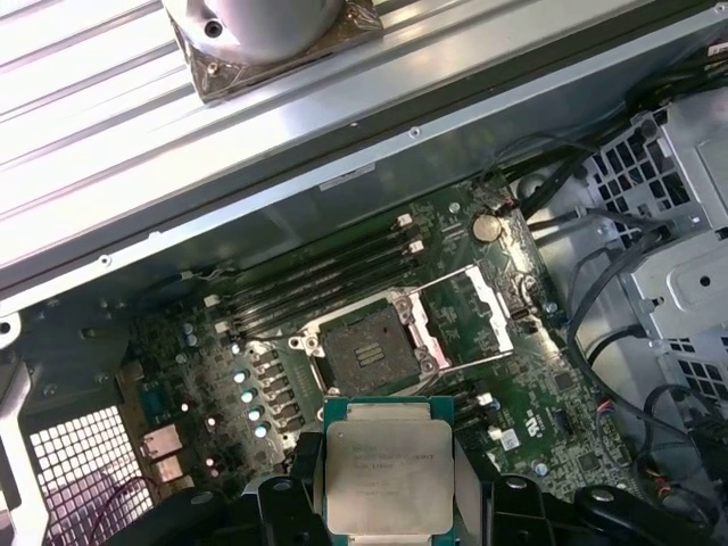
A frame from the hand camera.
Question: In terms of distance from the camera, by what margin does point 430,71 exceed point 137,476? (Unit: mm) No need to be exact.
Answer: 86 mm

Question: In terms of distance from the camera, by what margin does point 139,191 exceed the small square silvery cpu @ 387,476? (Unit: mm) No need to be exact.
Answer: 213 mm

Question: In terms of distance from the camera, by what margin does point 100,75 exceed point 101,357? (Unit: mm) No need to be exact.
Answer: 112 mm

